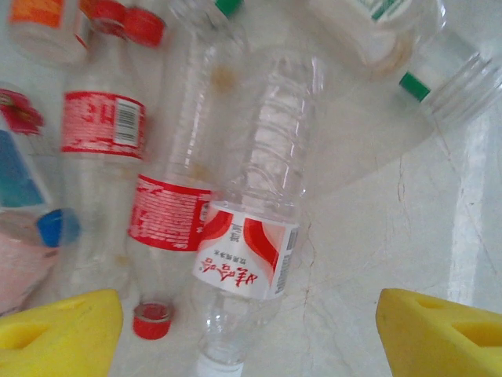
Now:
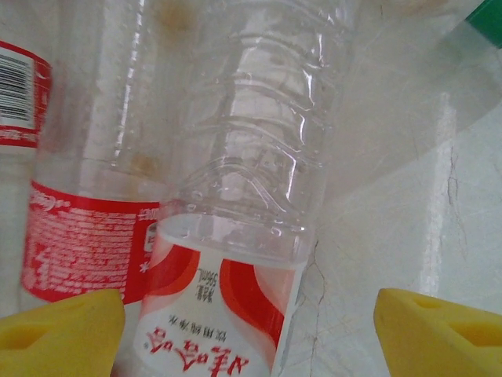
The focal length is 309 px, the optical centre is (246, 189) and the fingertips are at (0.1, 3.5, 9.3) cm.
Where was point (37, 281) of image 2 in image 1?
[140, 232]
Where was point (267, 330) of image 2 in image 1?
[269, 260]
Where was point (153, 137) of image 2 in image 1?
[208, 153]
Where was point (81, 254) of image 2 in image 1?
[166, 216]
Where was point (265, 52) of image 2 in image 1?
[272, 108]
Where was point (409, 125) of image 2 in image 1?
[371, 148]
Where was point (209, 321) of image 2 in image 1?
[236, 253]
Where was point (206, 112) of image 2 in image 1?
[240, 139]
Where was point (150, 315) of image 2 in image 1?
[204, 250]
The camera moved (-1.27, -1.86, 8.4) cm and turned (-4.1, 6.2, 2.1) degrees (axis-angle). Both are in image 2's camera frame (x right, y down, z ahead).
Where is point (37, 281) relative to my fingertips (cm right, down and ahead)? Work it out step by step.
In image 1: (140, 232)
Lens distortion: small
Corrected for the turn = (140, 232) rotated by (4.1, -6.2, -2.1) degrees = (103, 216)
Disparity in x = 103 − 37 = 66 px
Pixels from centre = 103 − 246 = -143 px
Depth = (focal length × move right − pixels from centre × move ahead) / disparity = (309 × (-1.27) − (-143) × 8.4) / 66 = (-392.43 − (-1201.2)) / 66 = 808.77 / 66 = 12.3 cm
Right of the camera ≈ -8.5 cm
Down from the camera ≈ 3.7 cm
From the fingertips = (right, down, depth) − fingertips = (-8.5, 3.7, 12.3) − (0.1, 3.5, 9.3) = (-8.6, 0.2, 3.0) cm
Would the fingertips close on that exact spot? no
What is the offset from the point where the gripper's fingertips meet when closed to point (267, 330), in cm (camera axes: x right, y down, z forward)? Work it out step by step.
In image 1: (269, 260)
Lens distortion: small
Corrected for the turn = (269, 260) rotated by (4.1, -6.2, -2.1) degrees = (238, 237)
Disparity in y = 237 − 330 = -93 px
Pixels from centre = 237 − 189 = 48 px
Depth = (focal length × move down − pixels from centre × move ahead) / disparity = (309 × (-1.86) − 48 × 8.4) / (-93) = (-574.74 − 403.2) / (-93) = -977.94 / (-93) = 10.5 cm
Right of the camera = (x − centre x) × depth / focal length = (267 − 246) × 10.5 / 309 = 0.7 cm
Down from the camera = (y − centre y) × depth / focal length = (330 − 189) × 10.5 / 309 = 4.8 cm
From the fingertips = (right, down, depth) − fingertips = (0.7, 4.8, 10.5) − (0.1, 3.5, 9.3) = (0.6, 1.3, 1.2) cm
Would the fingertips close on that exact spot? maybe
